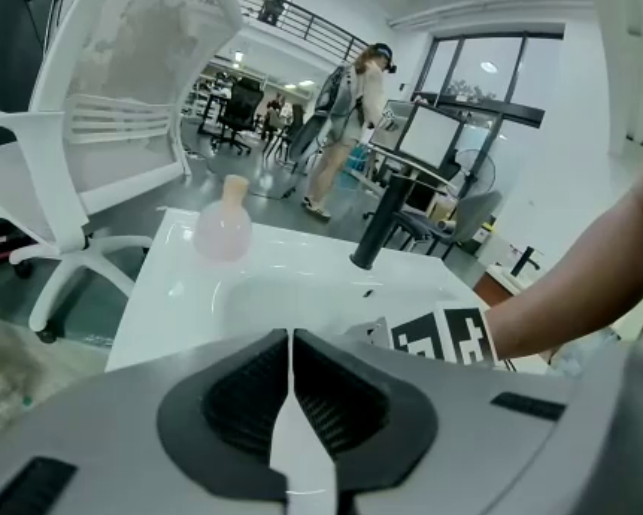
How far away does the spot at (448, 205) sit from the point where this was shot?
341.8 cm
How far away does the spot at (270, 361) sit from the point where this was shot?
9.4 cm
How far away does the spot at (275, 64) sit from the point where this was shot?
417.9 cm
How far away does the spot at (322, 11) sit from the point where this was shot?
362.3 cm
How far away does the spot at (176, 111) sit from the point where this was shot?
48.0 cm
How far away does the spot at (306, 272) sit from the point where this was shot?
36.0 cm
